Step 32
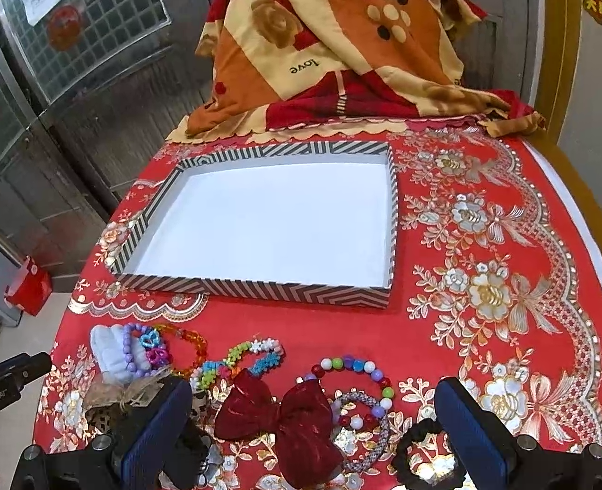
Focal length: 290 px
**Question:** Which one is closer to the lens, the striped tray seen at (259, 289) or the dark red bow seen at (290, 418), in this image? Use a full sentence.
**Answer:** Between the striped tray seen at (259, 289) and the dark red bow seen at (290, 418), the one closer to the camera is the dark red bow.

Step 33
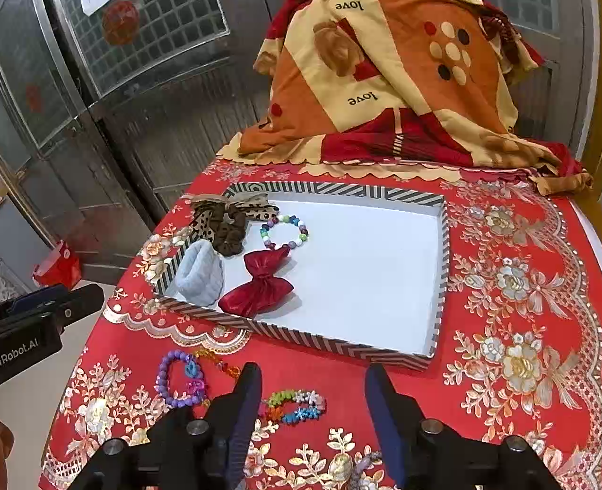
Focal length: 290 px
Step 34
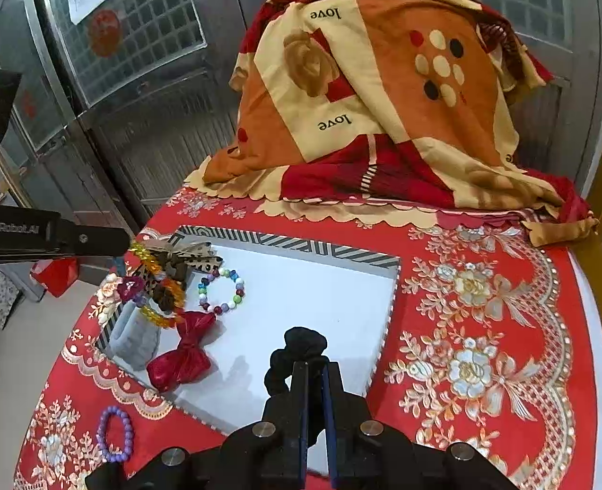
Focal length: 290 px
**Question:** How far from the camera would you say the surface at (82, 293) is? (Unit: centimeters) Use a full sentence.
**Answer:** From the viewpoint of this photo, the surface at (82, 293) is 177.6 centimetres away.

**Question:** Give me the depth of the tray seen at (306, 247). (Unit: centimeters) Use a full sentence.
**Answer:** Seen from the camera, the tray seen at (306, 247) lies at a depth of 35.3 centimetres.

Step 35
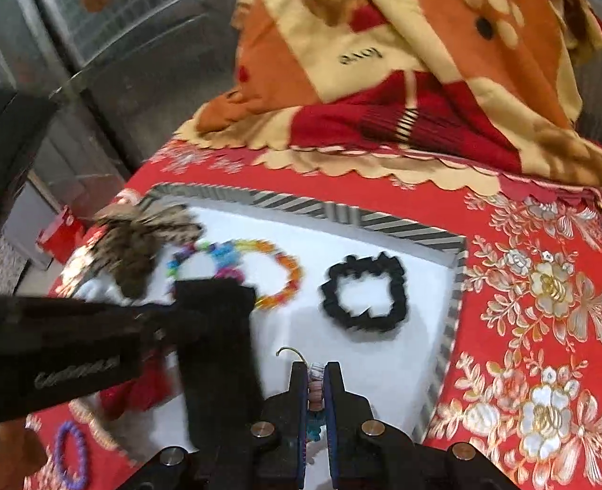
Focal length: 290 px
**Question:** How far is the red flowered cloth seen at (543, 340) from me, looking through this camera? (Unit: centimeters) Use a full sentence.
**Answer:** Relative to the camera, the red flowered cloth seen at (543, 340) sits at a depth of 14.8 centimetres.

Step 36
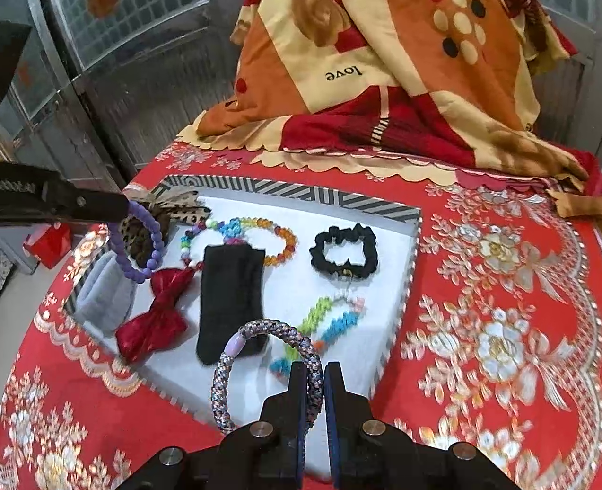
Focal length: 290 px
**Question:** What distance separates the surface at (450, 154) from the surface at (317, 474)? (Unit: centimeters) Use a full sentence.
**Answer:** A straight line from the surface at (450, 154) to the surface at (317, 474) would be 39.2 centimetres long.

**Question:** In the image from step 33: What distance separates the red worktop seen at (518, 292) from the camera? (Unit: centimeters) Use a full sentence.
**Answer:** The red worktop seen at (518, 292) appears at a camera distance of 26.4 centimetres.

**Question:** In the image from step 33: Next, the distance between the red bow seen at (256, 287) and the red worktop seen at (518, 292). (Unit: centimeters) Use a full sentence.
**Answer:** The red bow seen at (256, 287) and the red worktop seen at (518, 292) are 30.4 centimetres apart.

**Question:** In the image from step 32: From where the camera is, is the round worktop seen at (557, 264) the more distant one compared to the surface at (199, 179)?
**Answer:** no

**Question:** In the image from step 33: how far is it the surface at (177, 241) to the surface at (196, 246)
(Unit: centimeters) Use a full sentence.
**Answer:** The straight-line distance between the surface at (177, 241) and the surface at (196, 246) is 12.1 centimetres.

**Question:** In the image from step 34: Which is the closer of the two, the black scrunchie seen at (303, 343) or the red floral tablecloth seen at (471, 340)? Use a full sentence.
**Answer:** From the camera's viewpoint, the closer of the black scrunchie seen at (303, 343) and the red floral tablecloth seen at (471, 340) is the black scrunchie.

